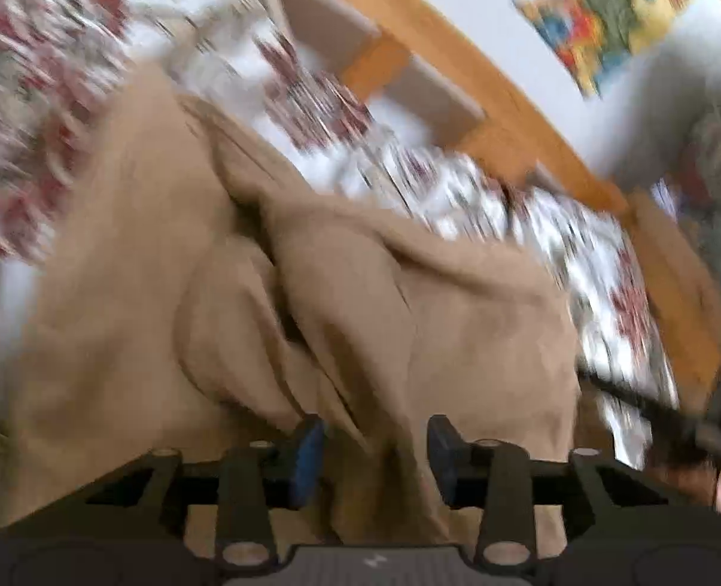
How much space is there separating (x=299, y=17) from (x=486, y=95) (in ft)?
0.816

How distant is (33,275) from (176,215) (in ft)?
0.240

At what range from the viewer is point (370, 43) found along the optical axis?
437 millimetres

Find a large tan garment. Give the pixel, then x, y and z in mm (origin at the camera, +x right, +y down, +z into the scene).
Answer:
(325, 322), at (-13, 11, 165)

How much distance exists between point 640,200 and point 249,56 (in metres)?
0.742

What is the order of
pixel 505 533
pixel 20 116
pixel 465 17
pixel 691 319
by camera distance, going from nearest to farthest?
pixel 505 533
pixel 20 116
pixel 465 17
pixel 691 319

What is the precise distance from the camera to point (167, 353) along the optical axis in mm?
169

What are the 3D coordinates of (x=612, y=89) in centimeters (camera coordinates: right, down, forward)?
(41.6, -34.7, 59.8)

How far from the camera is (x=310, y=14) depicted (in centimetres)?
40.6

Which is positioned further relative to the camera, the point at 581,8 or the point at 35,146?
the point at 581,8

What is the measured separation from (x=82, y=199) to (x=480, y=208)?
16.99 inches

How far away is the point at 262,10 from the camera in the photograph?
34.5 centimetres

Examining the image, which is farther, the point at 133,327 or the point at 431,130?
the point at 431,130

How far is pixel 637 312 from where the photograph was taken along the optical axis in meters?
0.563

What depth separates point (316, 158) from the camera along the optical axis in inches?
14.34

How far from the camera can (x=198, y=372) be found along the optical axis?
167mm

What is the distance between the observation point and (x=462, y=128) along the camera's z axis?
1.834ft

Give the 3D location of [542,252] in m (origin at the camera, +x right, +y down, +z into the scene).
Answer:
(0.226, -0.052, 0.521)
